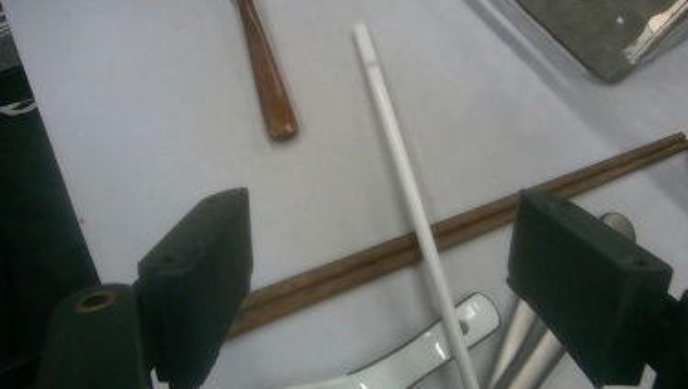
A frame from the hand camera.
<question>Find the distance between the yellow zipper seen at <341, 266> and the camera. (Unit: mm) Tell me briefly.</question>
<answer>This photo doesn't show any yellow zipper.</answer>
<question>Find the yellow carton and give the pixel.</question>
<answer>I can't tell, because I don't see any yellow carton.</answer>
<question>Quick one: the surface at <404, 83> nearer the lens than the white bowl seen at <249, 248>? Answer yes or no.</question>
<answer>I'd need a view that shows the white bowl, and this one doesn't.</answer>
<question>Is the distance from the camera to the surface at <542, 353> greater than the distance to the surface at <186, 285>? Answer yes or no.</question>
<answer>Yes.</answer>
<question>Point to a white ceramic spoon, then give the depth in mm.</question>
<answer><388, 369>, 166 mm</answer>
<question>How far away does the surface at <200, 248> sit from the point where this was shot? (Unit: mm) Tell me briefly.</question>
<answer>That's 73 mm.</answer>
